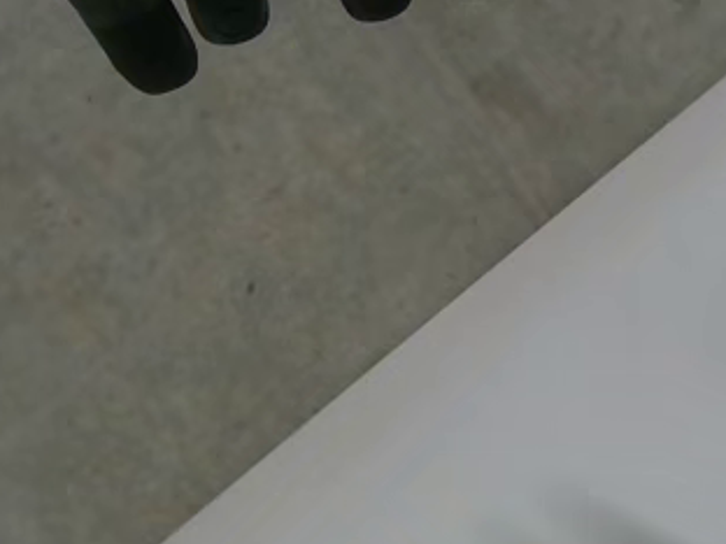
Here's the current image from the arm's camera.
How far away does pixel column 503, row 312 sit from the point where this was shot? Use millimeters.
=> 601 mm
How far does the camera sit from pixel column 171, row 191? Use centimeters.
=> 64.8 cm
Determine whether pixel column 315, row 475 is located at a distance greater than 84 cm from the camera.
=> no
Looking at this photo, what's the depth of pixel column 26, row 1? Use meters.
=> 0.625 m
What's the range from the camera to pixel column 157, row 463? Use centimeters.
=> 65.3 cm
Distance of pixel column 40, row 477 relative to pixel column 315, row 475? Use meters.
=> 0.191 m
